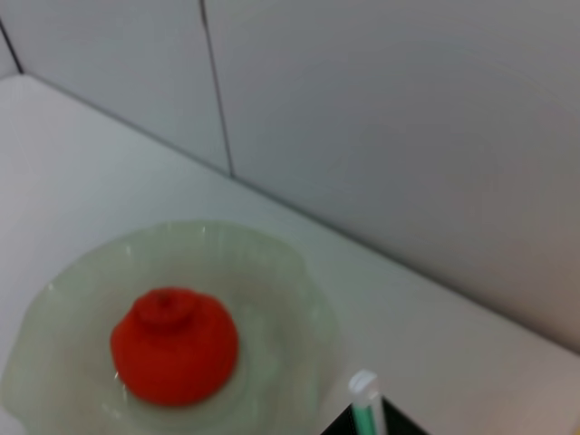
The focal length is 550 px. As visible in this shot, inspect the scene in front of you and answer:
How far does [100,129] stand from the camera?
0.649 metres

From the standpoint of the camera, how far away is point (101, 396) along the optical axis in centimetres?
38.9

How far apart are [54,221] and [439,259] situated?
0.361 meters

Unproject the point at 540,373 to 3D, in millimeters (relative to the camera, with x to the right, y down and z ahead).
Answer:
(174, 110, 394)

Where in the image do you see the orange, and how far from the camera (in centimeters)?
(175, 345), 36.4 centimeters

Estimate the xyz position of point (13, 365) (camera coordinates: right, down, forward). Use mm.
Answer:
(-182, 95, 357)

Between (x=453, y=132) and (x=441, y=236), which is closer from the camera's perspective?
(x=453, y=132)

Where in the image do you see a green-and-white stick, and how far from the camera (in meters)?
(365, 400), 0.258 meters

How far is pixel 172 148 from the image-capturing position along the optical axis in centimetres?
61.4

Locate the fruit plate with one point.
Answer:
[272, 256]

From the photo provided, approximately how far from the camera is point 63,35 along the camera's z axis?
622mm

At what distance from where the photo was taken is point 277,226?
0.516 metres

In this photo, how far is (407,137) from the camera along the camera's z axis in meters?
0.388

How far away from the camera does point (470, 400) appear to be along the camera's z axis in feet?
1.253

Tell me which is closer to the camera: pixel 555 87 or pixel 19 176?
pixel 555 87

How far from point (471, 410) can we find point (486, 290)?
99 mm

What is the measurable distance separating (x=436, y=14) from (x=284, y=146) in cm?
19.7

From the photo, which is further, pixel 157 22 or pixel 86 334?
pixel 157 22

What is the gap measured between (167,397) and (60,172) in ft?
1.065

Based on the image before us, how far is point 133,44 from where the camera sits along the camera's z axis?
0.541 m
